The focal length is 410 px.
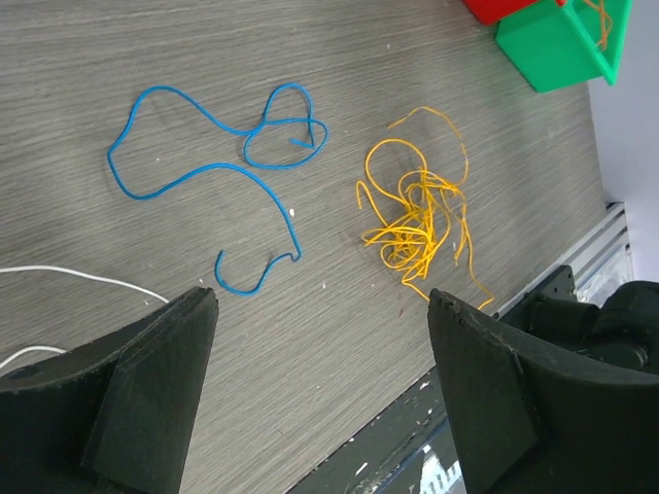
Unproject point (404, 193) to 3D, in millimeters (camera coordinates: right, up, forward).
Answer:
(65, 49, 358)

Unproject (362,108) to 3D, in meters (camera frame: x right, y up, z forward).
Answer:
(0.026, 0.115, 0.329)

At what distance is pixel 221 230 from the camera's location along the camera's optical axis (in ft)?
0.86

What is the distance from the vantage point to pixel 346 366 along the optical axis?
32.6 centimetres

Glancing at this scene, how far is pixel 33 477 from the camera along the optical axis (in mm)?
60

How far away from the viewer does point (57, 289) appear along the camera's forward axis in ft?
0.70

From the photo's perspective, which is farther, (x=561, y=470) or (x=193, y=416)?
(x=193, y=416)

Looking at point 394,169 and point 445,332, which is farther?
point 394,169

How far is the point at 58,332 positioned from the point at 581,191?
2.023 feet

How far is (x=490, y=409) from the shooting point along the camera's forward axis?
0.305 ft

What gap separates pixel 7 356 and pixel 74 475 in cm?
17.9

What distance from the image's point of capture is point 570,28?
1.248 ft

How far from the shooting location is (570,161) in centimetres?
53.9

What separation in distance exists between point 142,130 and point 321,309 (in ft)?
0.57

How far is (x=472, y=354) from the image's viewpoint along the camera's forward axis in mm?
104

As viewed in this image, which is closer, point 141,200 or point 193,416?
point 193,416

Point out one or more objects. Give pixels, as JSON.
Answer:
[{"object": "loose blue cable", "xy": [195, 172]}]

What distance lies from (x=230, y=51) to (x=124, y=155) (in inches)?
3.88
